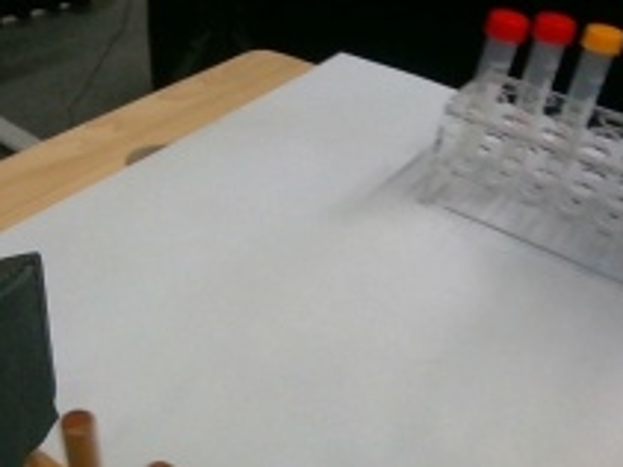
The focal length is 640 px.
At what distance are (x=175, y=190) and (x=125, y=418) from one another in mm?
182

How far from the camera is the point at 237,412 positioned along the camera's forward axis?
0.283 m

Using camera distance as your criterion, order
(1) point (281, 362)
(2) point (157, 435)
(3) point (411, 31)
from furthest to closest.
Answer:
(3) point (411, 31) > (1) point (281, 362) > (2) point (157, 435)

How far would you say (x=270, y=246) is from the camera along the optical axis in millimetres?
383

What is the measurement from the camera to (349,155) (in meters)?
0.482

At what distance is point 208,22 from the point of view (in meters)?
1.533

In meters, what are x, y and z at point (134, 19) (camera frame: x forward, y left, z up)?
(2.418, 0.666, 0.803)

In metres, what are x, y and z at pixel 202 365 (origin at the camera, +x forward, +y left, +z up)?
(0.302, 0.052, -0.063)

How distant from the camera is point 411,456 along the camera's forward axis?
0.274 meters

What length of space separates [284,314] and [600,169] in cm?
19.8

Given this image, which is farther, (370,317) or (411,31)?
(411,31)

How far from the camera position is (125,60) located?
212.7cm

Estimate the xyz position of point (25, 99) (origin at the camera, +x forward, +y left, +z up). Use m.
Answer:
(1.840, 0.826, 0.387)

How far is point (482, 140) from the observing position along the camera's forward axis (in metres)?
0.406

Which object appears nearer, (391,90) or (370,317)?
(370,317)

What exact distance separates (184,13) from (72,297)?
4.282 ft

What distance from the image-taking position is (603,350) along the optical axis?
0.341 metres

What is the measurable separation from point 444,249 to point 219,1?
4.188ft

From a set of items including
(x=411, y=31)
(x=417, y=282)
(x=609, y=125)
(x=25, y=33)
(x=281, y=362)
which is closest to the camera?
(x=281, y=362)

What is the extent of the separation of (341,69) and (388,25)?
69.1cm

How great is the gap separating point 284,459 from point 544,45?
0.275 metres

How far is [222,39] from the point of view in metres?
1.572

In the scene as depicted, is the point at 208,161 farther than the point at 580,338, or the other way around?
the point at 208,161
